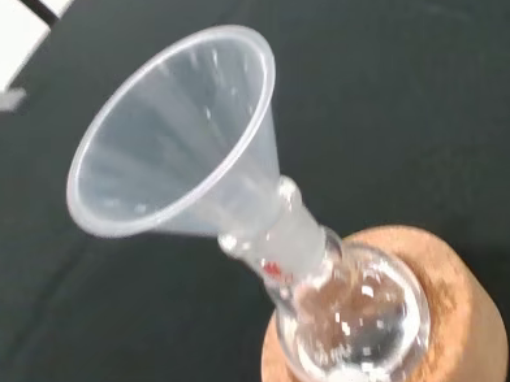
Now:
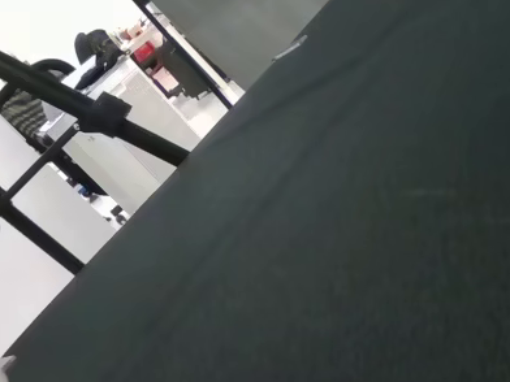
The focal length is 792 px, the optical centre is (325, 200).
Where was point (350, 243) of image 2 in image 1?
[376, 45]
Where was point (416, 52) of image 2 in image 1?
out of view
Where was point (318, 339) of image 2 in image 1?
[362, 125]
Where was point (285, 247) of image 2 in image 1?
[310, 36]
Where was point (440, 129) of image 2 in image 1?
out of view
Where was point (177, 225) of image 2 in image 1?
out of view
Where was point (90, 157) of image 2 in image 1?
out of view
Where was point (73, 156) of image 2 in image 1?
out of view
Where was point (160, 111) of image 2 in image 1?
out of view
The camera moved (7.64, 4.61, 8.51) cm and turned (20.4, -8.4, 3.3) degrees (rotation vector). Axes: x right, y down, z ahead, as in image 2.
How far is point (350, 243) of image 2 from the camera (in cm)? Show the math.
Match in image 1: (376, 45)
Lens distortion: small
With the camera's turn undone = (376, 45) rotated by (-20.4, 8.4, -3.3) degrees = (494, 324)
Disparity in x = 494 - 350 = 144 px
Pixels from centre = 494 - 325 = 169 px
Depth = (focal length × move right - pixels from centre × move ahead) / disparity = (792 × 7.64 - 169 × 8.51) / 144 = (6050.88 - 1438.19) / 144 = 4612.69 / 144 = 32.0 cm
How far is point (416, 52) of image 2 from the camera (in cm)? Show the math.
Match in image 1: out of view, so can't triangulate
Estimated depth ≈ 47.9 cm
